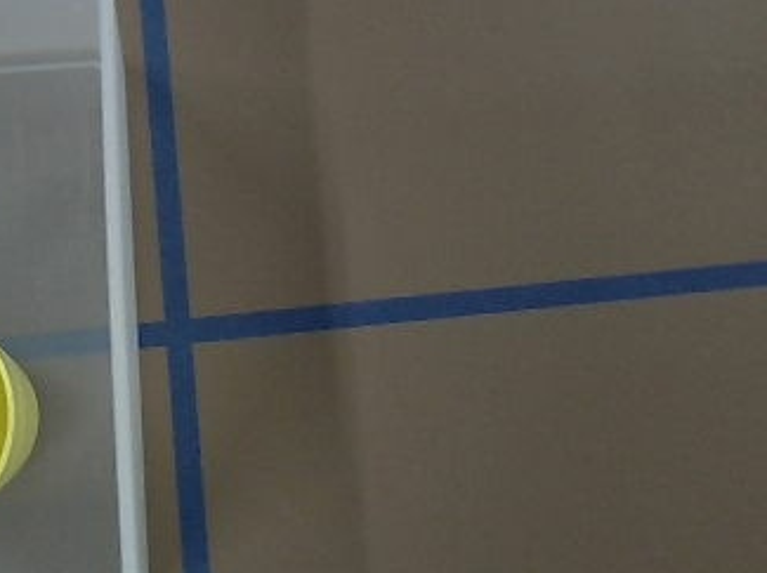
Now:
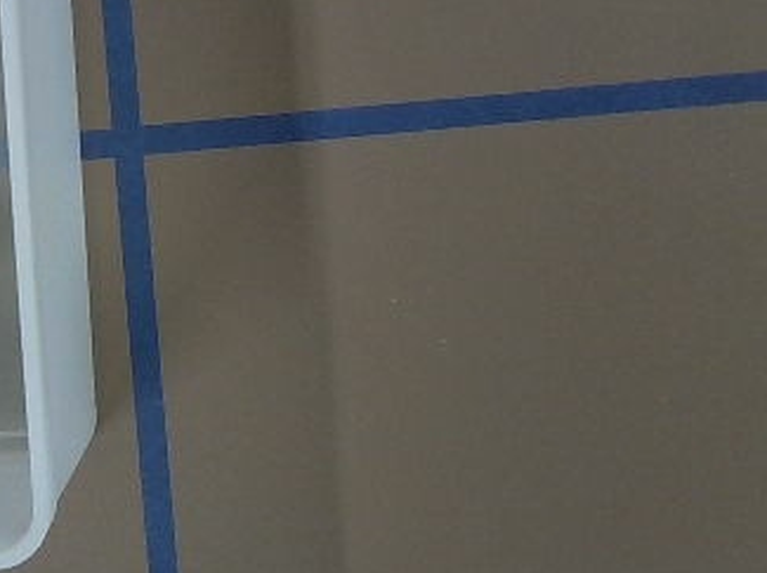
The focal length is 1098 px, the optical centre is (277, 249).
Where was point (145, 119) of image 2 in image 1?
[193, 312]
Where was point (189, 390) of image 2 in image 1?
[236, 558]
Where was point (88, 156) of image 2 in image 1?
[144, 345]
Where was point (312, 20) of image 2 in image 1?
[338, 225]
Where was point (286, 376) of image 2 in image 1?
[324, 543]
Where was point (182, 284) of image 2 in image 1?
[228, 459]
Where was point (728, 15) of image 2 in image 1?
[689, 219]
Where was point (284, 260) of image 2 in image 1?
[319, 436]
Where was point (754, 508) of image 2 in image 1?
out of view
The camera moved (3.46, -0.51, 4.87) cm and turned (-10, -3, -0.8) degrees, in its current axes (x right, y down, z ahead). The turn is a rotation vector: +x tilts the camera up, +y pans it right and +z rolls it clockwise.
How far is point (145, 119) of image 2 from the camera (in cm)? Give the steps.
Same point in image 1: (193, 312)
Lens distortion: small
Without the rotation = (193, 312) rotated by (10, 3, 0.8) degrees = (251, 119)
Shift in x = 251 - 145 = 106 px
Pixels from centre = 251 - 277 = -26 px
Depth = (focal length · move right - pixels from centre · move ahead) / shift = (1098 · 3.46 - (-26) · 4.87) / 106 = (3799.08 - (-126.62)) / 106 = 3925.7 / 106 = 37.0 cm
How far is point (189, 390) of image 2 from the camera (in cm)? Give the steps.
Same point in image 1: (236, 558)
Lens distortion: small
Without the rotation = (236, 558) rotated by (10, 3, 0.8) degrees = (291, 359)
Shift in x = 291 - 189 = 102 px
Pixels from centre = 291 - 277 = 14 px
Depth = (focal length · move right - pixels from centre · move ahead) / shift = (1098 · 3.46 - 14 · 4.87) / 102 = (3799.08 - 68.18) / 102 = 3730.9 / 102 = 36.6 cm
